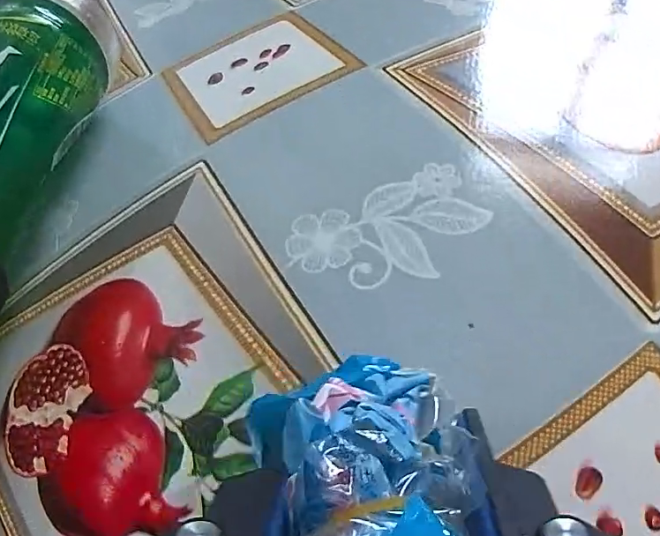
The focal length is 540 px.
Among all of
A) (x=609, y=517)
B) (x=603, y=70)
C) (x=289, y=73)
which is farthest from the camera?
(x=289, y=73)

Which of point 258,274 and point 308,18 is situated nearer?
point 258,274

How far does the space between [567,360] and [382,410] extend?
56 millimetres

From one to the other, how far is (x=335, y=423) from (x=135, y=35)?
0.235 m

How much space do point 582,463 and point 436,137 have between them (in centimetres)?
10.8

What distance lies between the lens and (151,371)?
14.7cm

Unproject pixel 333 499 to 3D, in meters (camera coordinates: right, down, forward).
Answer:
(0.000, 0.038, 0.083)

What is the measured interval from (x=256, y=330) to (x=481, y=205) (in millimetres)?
73

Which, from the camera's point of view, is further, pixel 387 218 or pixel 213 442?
pixel 387 218

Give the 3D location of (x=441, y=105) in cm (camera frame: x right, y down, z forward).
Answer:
(3.7, -5.6, 17.7)

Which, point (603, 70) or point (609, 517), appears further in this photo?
point (603, 70)

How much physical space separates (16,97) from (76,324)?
0.078m

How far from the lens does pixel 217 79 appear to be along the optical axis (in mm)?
210

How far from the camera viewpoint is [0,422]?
149 millimetres

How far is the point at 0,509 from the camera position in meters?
0.134

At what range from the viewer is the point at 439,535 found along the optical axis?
0.070m

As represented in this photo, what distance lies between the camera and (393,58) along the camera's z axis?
0.195 m

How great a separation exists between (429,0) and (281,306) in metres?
0.153

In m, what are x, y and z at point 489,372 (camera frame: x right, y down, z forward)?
(0.039, 0.026, 0.127)

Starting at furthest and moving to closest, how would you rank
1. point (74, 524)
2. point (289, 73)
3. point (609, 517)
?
1. point (289, 73)
2. point (74, 524)
3. point (609, 517)

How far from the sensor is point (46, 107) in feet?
0.532

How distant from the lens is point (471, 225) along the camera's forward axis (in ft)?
0.490

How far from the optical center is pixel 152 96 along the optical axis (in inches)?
8.41
